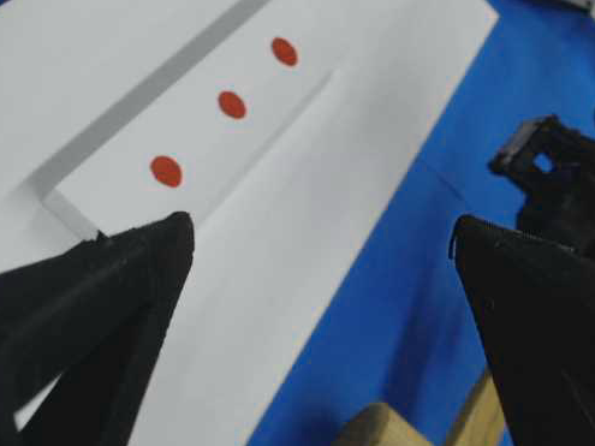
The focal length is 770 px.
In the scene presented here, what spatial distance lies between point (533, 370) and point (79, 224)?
24.7 cm

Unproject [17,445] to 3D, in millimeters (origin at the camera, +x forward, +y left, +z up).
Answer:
(95, 34, -27)

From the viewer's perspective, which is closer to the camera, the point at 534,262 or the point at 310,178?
the point at 534,262

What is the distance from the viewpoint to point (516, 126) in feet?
1.948

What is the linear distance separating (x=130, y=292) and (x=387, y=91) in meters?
0.400

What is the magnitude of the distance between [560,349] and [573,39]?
0.665 metres

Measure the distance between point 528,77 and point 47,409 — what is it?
1.889 ft

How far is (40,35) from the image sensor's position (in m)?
0.373

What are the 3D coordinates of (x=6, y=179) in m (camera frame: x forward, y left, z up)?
(0.336, 0.127, 0.019)

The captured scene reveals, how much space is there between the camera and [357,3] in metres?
0.527

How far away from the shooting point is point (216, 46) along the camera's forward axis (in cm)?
43.7

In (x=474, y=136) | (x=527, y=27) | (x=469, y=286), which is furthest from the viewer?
(x=527, y=27)

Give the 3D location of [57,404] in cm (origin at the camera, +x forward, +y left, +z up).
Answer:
(13.1, 4.1, -3.1)

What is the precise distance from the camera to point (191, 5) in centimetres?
43.8

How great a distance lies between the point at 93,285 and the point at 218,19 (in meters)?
0.355

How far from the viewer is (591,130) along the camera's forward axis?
663 mm

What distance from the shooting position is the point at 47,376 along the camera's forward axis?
0.331 feet

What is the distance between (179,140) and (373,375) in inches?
6.43

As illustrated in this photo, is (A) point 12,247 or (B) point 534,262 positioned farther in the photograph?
(A) point 12,247

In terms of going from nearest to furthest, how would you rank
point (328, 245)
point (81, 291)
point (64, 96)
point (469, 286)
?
point (81, 291) < point (469, 286) < point (64, 96) < point (328, 245)

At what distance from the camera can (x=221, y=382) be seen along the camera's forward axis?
35.7 cm

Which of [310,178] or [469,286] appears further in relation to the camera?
[310,178]

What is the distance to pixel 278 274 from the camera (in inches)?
15.71
